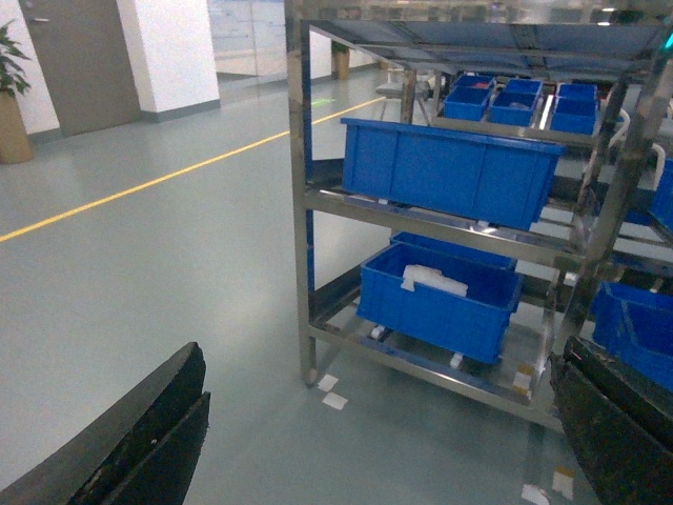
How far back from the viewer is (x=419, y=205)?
3.191 feet

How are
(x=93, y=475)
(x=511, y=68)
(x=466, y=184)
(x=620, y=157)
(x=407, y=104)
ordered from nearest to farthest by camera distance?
1. (x=93, y=475)
2. (x=620, y=157)
3. (x=466, y=184)
4. (x=511, y=68)
5. (x=407, y=104)

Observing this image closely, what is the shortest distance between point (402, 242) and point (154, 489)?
1.445 meters

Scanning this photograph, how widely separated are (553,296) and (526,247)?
0.842m

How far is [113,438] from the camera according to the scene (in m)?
0.069

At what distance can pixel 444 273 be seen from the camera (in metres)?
1.460

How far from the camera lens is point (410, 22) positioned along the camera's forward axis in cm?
80.4

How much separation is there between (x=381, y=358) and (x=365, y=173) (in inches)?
20.04

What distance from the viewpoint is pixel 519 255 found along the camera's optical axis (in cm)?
85.0

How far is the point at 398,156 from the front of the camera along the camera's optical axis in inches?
37.90

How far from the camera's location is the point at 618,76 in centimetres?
110.0

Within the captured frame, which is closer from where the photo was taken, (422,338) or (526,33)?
(526,33)

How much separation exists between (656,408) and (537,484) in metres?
1.279

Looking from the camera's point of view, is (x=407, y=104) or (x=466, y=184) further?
(x=407, y=104)

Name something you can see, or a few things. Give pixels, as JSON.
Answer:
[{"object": "potted plant", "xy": [12, 94]}, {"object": "grey door", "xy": [78, 63]}]

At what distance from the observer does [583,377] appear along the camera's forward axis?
0.304 ft

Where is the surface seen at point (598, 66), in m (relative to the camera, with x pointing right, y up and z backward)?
(0.609, 0.476, -1.020)

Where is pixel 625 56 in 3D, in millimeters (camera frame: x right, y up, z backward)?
(569, 424, -862)
